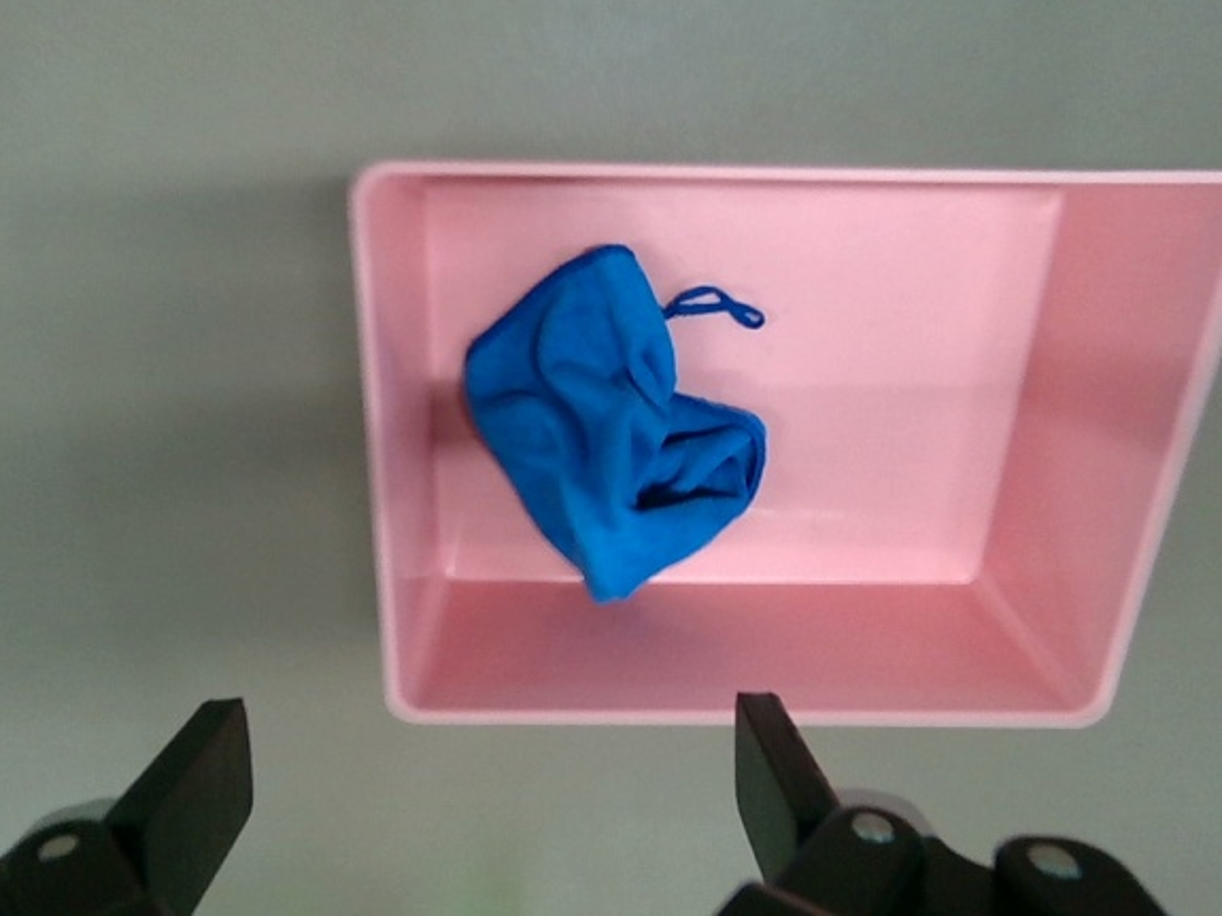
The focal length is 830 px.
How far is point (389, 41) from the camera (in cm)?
35.8
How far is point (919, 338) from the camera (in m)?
0.405
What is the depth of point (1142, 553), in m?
0.338
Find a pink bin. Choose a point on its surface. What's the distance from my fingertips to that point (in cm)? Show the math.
Where the fingertips would meet: pixel (492, 708), depth ≈ 16.4 cm
Pink bin: pixel (978, 368), depth ≈ 41.1 cm
Ahead = object depth − fingertip depth = 41.1 − 16.4 = 24.7 cm
Right of the fingertips ≈ 22.7 cm
Down from the fingertips ≈ -8.0 cm
Distance = √(ahead² + right² + down²) = √(24.7² + 22.7² + (-8.0)²) = 34.5 cm
